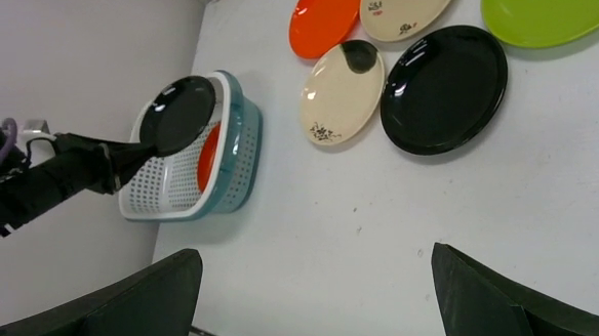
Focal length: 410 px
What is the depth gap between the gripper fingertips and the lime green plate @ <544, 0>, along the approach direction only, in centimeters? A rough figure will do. 32 cm.
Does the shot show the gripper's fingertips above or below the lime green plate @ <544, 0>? The gripper's fingertips appear below the lime green plate @ <544, 0> in the shot.
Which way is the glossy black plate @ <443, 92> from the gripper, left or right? Right.
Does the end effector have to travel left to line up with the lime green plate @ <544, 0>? No.
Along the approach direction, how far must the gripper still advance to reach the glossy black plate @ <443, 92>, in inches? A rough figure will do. 12 in ahead.
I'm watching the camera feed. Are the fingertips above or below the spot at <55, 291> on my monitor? In the photo, the fingertips are above the spot at <55, 291>.
